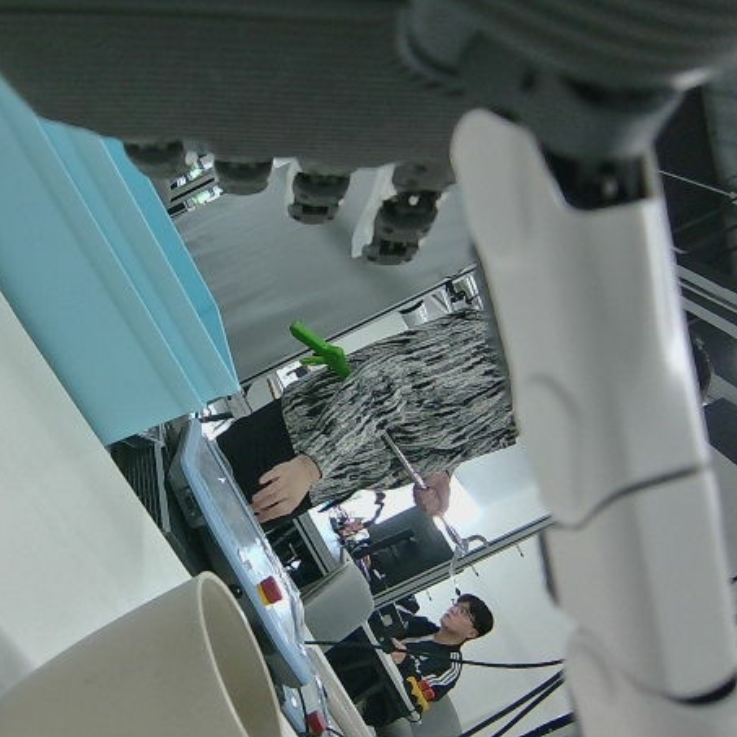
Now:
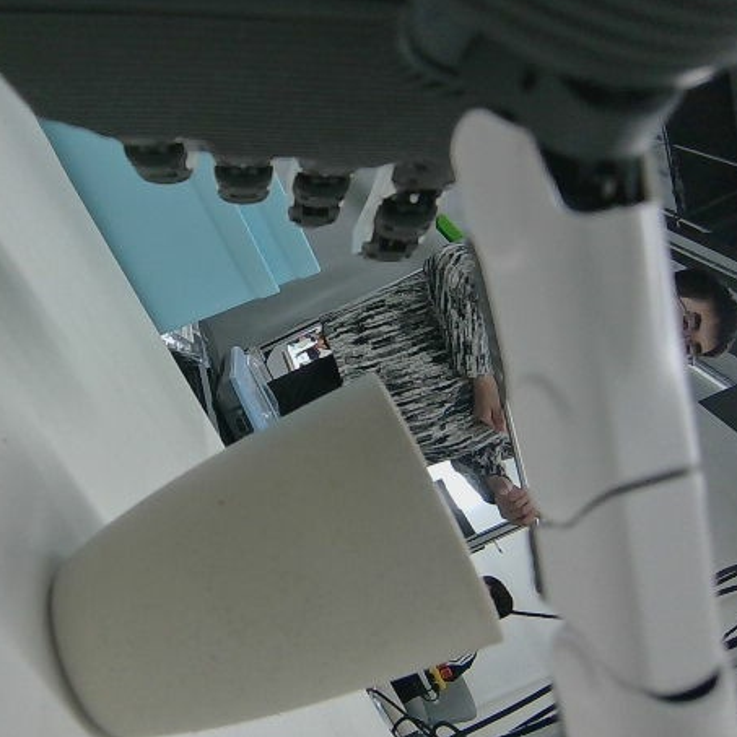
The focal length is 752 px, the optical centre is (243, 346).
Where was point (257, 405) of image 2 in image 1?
[208, 480]
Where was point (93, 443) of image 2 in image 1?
[24, 590]
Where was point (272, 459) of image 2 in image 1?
[119, 650]
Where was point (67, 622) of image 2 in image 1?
out of view
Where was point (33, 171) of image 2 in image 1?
out of view
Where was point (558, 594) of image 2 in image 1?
on the gripper
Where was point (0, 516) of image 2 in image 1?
out of view
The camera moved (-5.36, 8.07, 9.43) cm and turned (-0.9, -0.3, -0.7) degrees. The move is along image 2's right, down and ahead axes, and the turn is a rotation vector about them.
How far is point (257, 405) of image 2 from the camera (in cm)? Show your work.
Same point in image 1: (208, 480)
Lens distortion: small
Without the rotation = (208, 480) rotated by (0.9, 0.3, 0.7) degrees = (210, 467)
Shift in y = 467 − 405 = 62 px
Pixels from centre = 467 − 346 = 121 px
Depth = (focal length × move down − pixels from centre × move ahead) / shift = (752 × 8.07 − 121 × 9.43) / 62 = (6068.64 − 1141.03) / 62 = 4927.61 / 62 = 79.5 cm
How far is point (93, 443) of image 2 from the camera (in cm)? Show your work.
Same point in image 1: (24, 590)
Lens distortion: small
Without the rotation = (24, 590) rotated by (0.9, 0.3, 0.7) degrees = (26, 574)
Shift in y = 574 − 443 = 131 px
Pixels from centre = 574 − 346 = 228 px
Depth = (focal length × move down − pixels from centre × move ahead) / shift = (752 × 8.07 − 228 × 9.43) / 131 = (6068.64 − 2150.04) / 131 = 3918.6 / 131 = 29.9 cm
